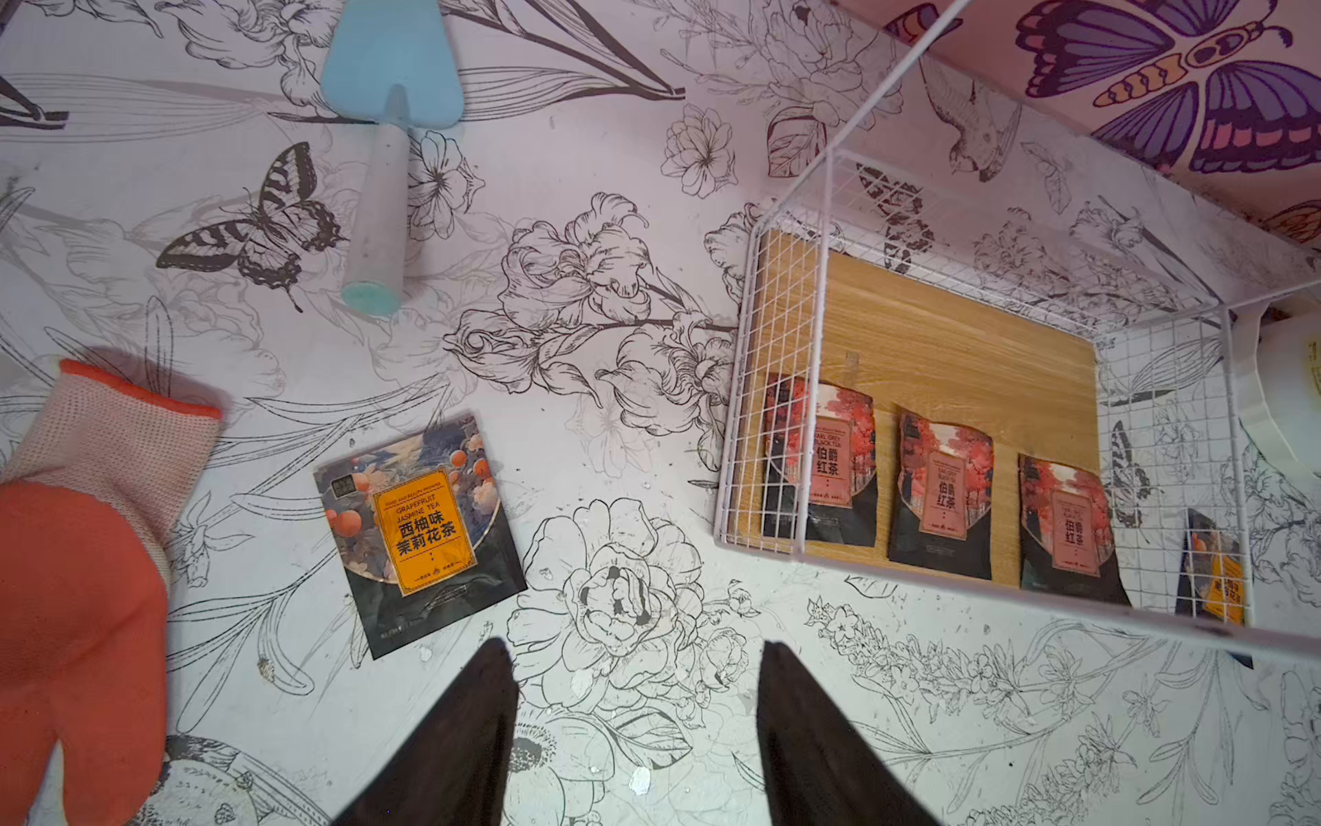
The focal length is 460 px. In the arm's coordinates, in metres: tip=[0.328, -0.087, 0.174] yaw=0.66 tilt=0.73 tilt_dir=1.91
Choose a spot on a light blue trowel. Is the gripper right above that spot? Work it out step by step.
Light blue trowel: at (389, 142)
Where the gripper would land: (557, 571)
Gap right in the picture ≈ -0.097 m
Gap up in the picture ≈ 0.209 m
Picture right, in the arm's axes = (cos(yaw), sin(yaw)) = (cos(0.66), sin(0.66)) = (0.790, 0.613)
Picture up, in the arm's axes = (-sin(yaw), cos(yaw)) = (-0.613, 0.790)
Move = gap right · picture right + gap up · picture up = -0.097 · (0.790, 0.613) + 0.209 · (-0.613, 0.790) = (-0.205, 0.106) m
Goal = tip + move = (0.328, -0.087) + (-0.205, 0.106) = (0.123, 0.019) m
Length of the move = √((-0.205)² + 0.106²) = 0.231 m
Lined up (within 0.02 m)? 0.231 ≥ 0.02, so no
